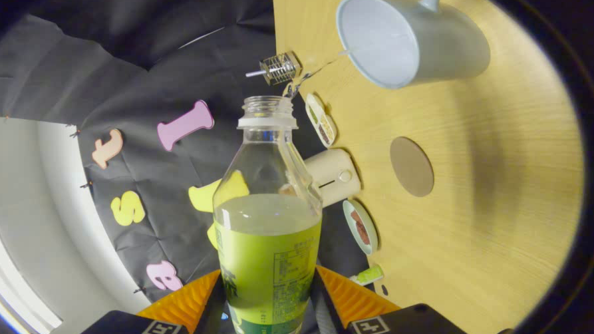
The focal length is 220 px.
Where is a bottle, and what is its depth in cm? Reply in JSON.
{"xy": [267, 216], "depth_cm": 9.3}
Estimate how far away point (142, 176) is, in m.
0.942
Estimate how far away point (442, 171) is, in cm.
22.7
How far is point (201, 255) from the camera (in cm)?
95.2
